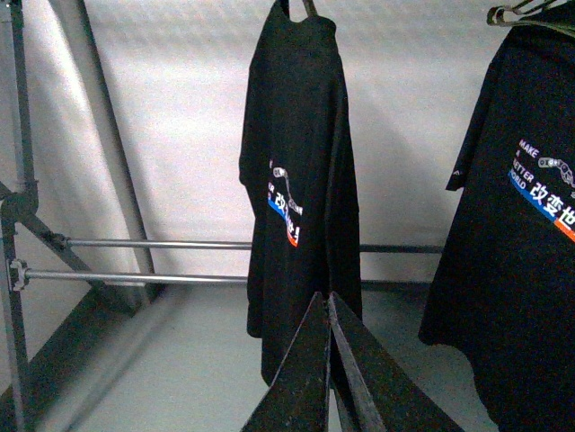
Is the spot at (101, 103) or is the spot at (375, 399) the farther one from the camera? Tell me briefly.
Farther: the spot at (101, 103)
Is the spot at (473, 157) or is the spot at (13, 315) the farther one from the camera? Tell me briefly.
Farther: the spot at (13, 315)
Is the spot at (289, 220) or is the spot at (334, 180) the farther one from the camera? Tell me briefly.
Farther: the spot at (289, 220)
